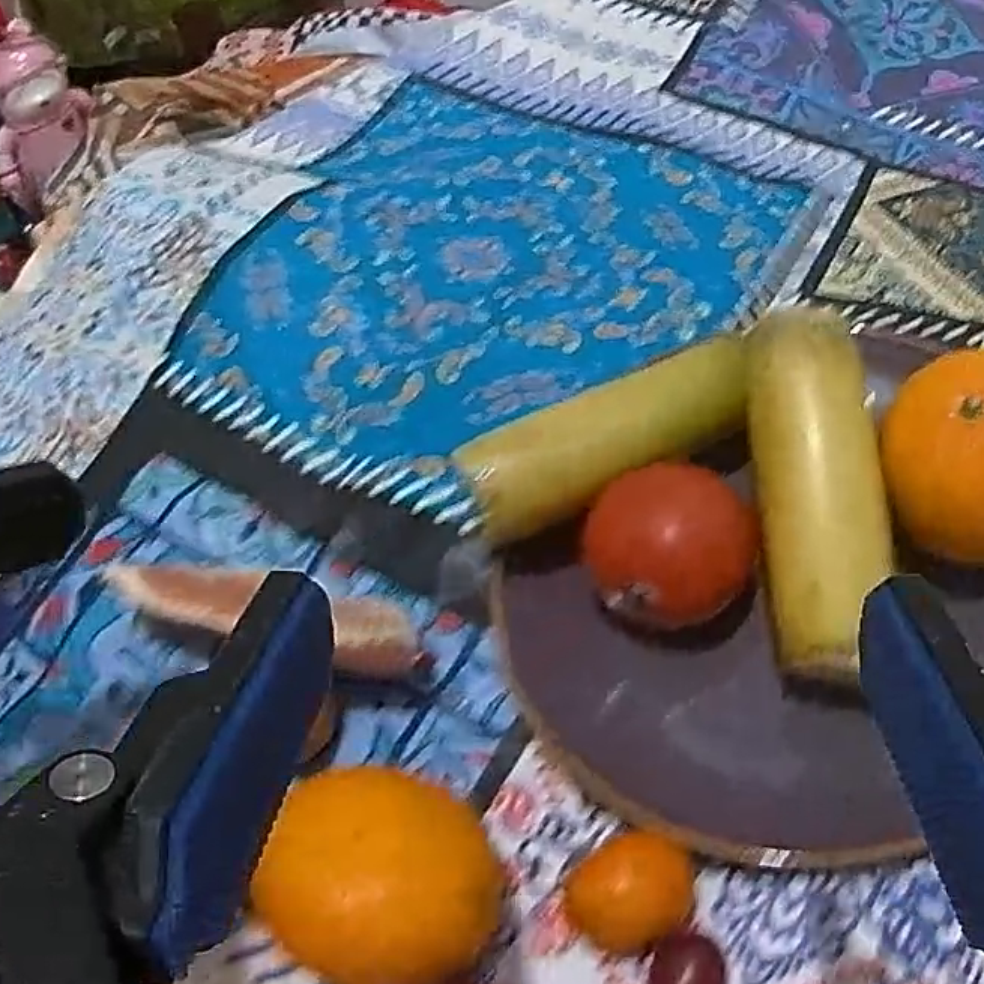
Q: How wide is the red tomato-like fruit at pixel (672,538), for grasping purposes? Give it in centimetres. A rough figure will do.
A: 5 cm
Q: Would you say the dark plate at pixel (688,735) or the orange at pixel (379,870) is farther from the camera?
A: the dark plate
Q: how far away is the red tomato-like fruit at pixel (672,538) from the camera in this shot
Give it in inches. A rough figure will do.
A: 10 in
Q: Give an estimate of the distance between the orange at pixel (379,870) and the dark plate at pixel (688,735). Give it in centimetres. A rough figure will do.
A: 10 cm
